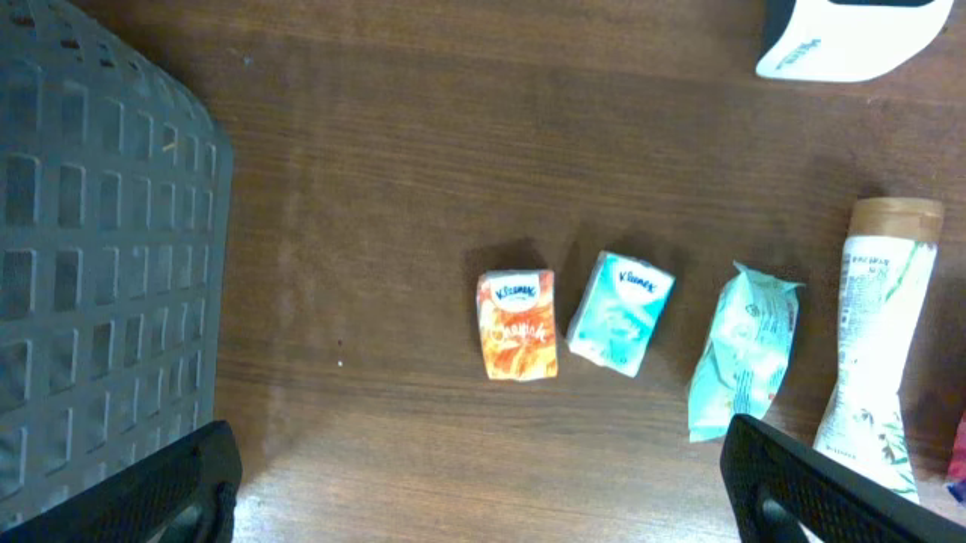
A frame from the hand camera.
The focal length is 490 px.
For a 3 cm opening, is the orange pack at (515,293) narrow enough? no
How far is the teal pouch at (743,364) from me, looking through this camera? roughly 32.4 cm
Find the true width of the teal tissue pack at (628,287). roughly 5.3 cm
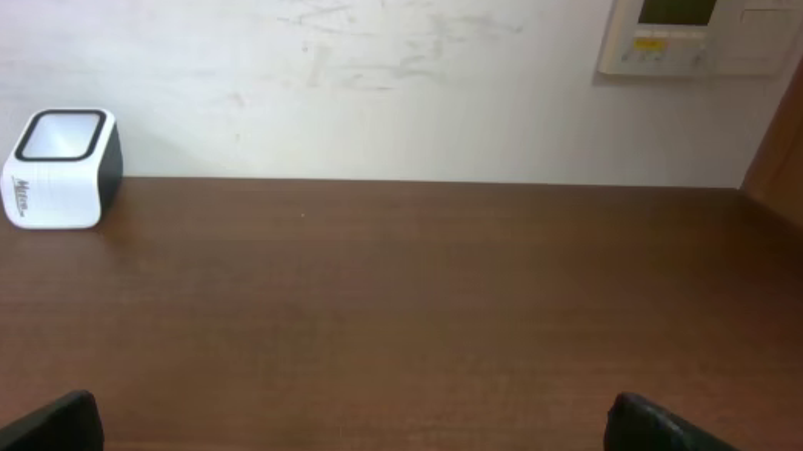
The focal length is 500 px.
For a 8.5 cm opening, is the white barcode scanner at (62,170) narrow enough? no
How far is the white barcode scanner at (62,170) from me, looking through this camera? roughly 47.3 cm
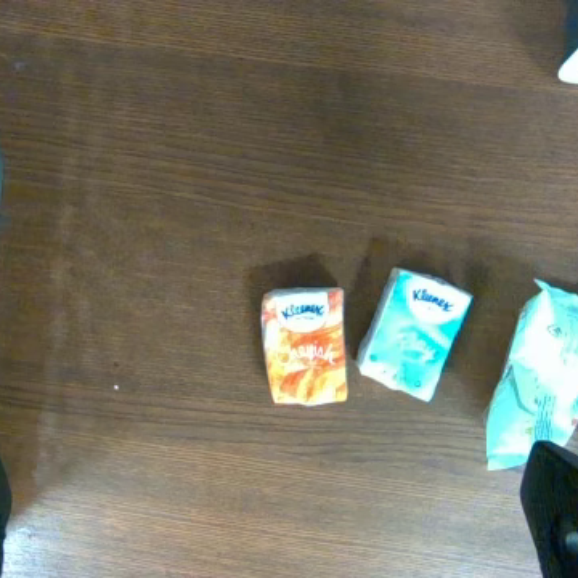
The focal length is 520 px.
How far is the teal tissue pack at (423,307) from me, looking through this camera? roughly 33.8 cm
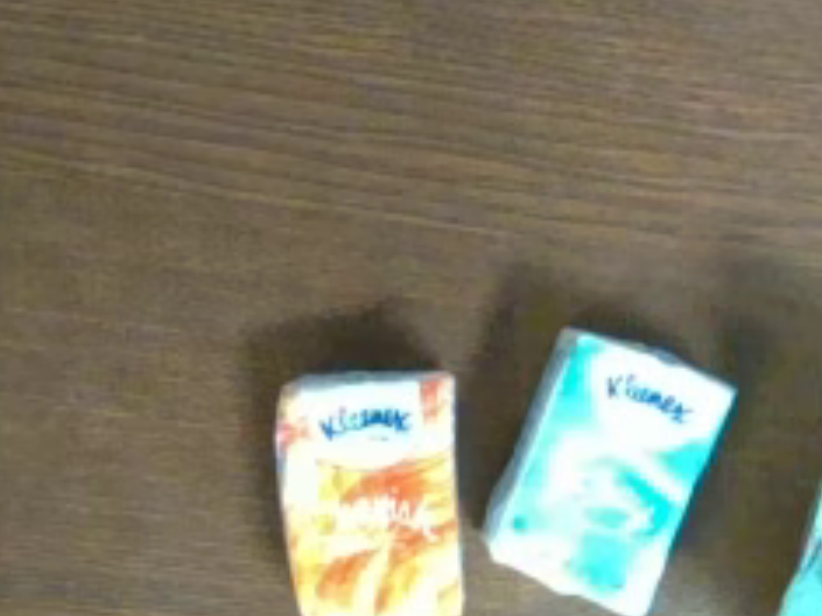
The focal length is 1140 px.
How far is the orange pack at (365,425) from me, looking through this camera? roughly 34.5 cm
